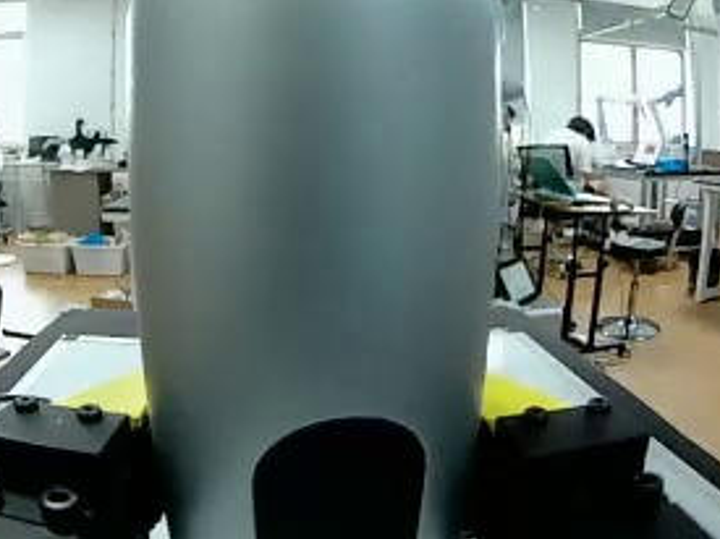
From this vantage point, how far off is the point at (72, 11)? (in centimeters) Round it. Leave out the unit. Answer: 450
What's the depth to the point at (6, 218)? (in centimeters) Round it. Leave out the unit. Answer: 439
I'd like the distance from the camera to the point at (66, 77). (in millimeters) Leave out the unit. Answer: 4655
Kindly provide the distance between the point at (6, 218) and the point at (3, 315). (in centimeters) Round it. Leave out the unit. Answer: 230
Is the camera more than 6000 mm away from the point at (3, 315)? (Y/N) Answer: N
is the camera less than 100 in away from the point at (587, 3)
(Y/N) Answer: N
